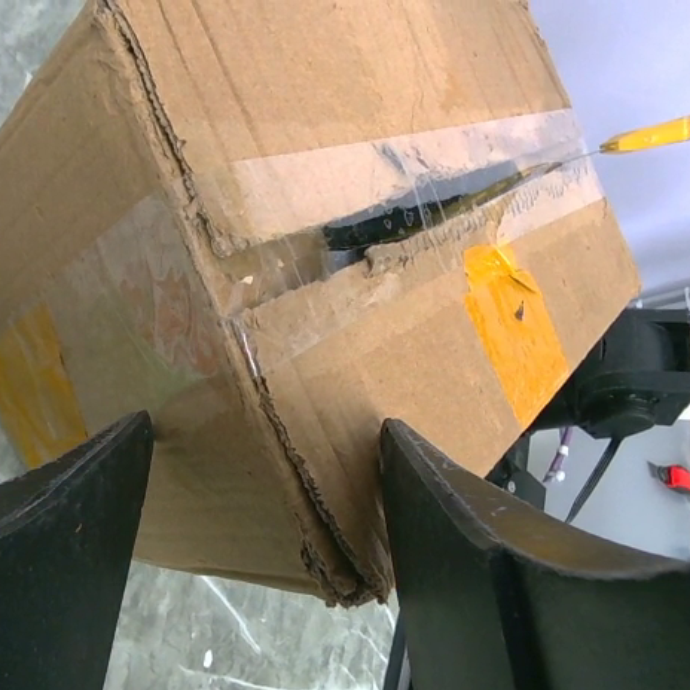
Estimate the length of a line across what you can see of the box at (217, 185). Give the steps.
Physical span ≈ 16.7 cm
Edge pixels: (55, 51), (517, 435)
Apparent span = √((517 - 55)² + (435 - 51)²) = 601 px
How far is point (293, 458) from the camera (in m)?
0.126
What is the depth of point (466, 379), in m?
0.175
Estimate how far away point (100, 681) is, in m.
0.112
